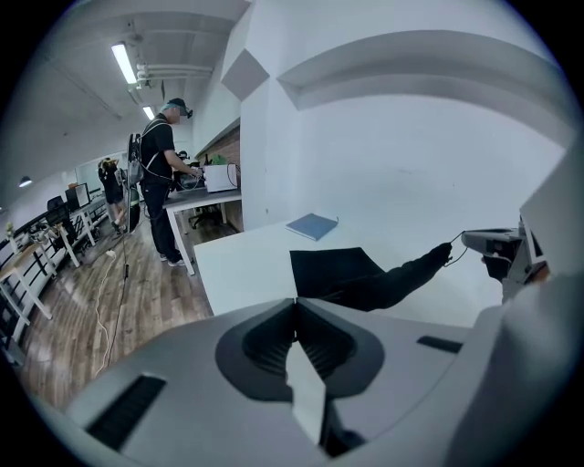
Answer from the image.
Range to the surface at (416, 235)? Answer in inches.
15.7
Would you say the surface at (295, 289) lies more than 6 inches from where the camera is? True or false?
True.
Camera distance of the surface at (384, 220)? Answer in inches.
18.9
Estimate depth: the surface at (401, 152). Answer in inches.
14.4
For this photo, is the surface at (172, 280) or the surface at (211, 150) closer to the camera?
surface at (172, 280)
How far is the surface at (295, 289) to the surface at (295, 221)? Answer in inches.
13.8
Could you estimate how far the surface at (295, 221) is from the camera? Answer in inches.
23.4
